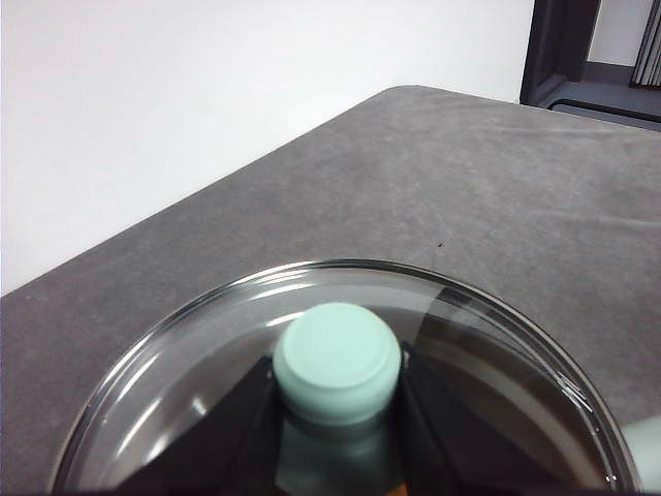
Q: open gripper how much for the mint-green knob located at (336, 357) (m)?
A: 0.027
